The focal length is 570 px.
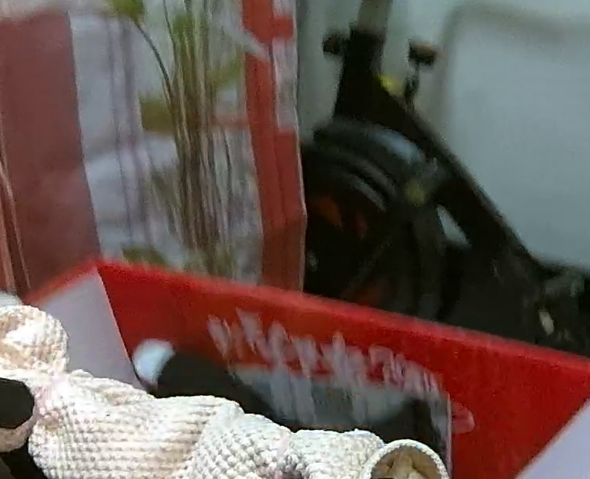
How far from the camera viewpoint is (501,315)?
0.97 meters

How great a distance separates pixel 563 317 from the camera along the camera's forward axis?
2.196 ft

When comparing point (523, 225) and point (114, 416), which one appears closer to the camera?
point (114, 416)

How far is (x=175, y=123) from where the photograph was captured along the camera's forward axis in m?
0.79

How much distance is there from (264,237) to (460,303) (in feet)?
1.26

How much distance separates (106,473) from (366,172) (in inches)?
34.63

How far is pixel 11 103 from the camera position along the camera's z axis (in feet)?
1.98

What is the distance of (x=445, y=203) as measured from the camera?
0.96 meters

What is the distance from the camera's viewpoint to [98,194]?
0.73 metres

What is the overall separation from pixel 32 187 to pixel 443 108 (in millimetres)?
863

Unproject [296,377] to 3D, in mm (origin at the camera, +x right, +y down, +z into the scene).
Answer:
(1, 73, 298)

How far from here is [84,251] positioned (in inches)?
28.73

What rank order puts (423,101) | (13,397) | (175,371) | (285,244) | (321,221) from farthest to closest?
1. (423,101)
2. (321,221)
3. (285,244)
4. (175,371)
5. (13,397)

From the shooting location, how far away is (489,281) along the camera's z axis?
0.97 metres

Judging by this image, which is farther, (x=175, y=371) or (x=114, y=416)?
(x=175, y=371)

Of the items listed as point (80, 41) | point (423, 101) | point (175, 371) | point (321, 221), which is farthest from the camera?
point (423, 101)

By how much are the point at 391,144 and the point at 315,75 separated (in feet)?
0.70

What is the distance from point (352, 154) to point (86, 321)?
2.455 ft

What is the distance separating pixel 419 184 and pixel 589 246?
40.6 cm

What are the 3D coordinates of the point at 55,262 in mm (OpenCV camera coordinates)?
(-309, 19, 699)

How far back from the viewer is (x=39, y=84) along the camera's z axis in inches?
24.70

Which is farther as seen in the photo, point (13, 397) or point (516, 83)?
point (516, 83)

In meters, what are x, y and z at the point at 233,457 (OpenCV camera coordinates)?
(-0.017, 0.057, 0.143)
